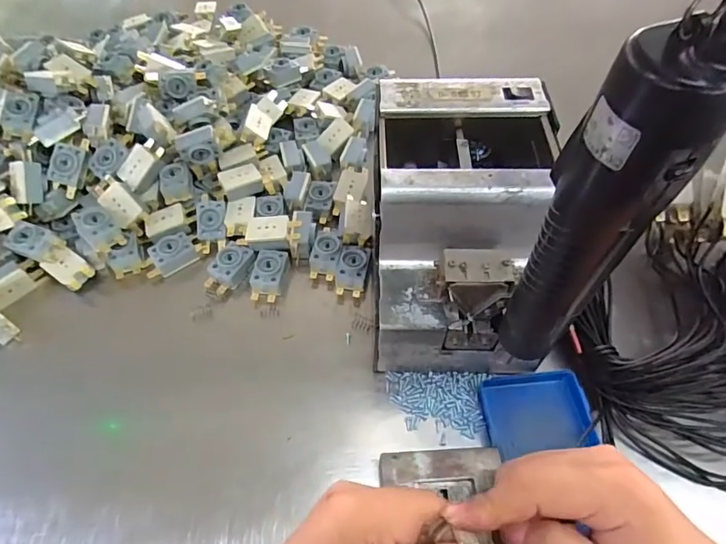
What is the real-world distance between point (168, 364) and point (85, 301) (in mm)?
112

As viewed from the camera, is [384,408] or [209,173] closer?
[384,408]

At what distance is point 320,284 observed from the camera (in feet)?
1.413

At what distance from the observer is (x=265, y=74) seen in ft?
1.774

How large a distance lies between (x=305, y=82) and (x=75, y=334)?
379mm

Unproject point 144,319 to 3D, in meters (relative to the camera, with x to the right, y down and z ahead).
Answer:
(-0.197, 0.043, 0.417)

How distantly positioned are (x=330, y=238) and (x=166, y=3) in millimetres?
569

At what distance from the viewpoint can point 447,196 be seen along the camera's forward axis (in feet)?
0.948

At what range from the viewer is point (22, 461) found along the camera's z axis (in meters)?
0.340

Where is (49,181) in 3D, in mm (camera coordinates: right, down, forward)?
(-295, -85, 433)

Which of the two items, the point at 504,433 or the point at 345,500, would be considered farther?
the point at 504,433

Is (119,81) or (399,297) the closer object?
(399,297)

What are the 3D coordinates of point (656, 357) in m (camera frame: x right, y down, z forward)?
(0.204, 0.060, 0.330)

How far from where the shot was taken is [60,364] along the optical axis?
390mm

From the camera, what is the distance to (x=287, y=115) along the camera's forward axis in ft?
1.747

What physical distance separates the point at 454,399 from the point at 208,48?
1.581ft

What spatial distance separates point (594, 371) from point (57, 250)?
456 millimetres

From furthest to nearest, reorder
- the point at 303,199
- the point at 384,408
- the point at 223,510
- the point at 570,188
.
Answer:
the point at 303,199, the point at 384,408, the point at 223,510, the point at 570,188

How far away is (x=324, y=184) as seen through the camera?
1.536ft

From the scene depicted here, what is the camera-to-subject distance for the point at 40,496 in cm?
32.4

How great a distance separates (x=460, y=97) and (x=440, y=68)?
29.6cm

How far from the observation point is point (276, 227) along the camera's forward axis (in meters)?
0.421

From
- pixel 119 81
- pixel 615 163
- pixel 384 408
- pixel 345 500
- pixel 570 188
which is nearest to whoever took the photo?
pixel 615 163
